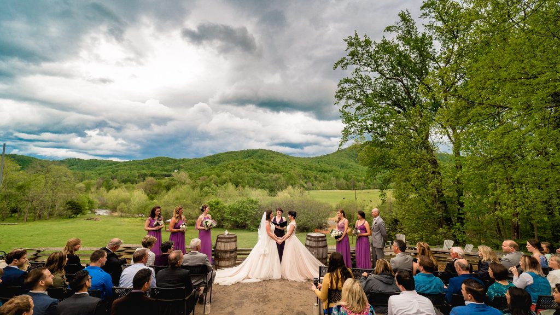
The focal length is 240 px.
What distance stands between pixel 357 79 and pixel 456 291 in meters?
12.2

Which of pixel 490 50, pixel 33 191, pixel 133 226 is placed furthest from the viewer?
pixel 33 191

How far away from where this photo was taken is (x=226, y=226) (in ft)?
65.9

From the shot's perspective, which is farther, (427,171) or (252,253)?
(427,171)

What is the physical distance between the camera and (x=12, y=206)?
3047 cm

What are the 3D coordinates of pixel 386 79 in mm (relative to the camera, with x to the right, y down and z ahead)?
(5962, -4346, 13531)

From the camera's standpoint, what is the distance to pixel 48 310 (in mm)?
2766

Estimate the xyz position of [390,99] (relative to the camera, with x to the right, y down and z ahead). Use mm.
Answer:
(6216, -3254, 13688)

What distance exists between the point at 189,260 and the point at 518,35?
10.5m

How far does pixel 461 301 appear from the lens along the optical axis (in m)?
3.56

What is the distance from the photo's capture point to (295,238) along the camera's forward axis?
7.23 metres

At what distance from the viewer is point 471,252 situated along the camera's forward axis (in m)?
7.99

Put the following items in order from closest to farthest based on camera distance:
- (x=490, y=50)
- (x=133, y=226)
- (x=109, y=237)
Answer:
(x=490, y=50) → (x=109, y=237) → (x=133, y=226)

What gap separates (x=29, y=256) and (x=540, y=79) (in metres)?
15.5

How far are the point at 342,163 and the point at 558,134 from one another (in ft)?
149

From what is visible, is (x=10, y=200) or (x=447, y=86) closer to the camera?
(x=447, y=86)

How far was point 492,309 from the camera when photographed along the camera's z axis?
2.69 m

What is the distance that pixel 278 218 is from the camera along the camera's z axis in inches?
292

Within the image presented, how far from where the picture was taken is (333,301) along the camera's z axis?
137 inches

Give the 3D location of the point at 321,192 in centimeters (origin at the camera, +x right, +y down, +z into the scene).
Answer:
(529, 439, 3067)

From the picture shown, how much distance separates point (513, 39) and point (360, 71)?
24.5 ft

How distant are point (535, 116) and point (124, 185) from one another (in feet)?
188
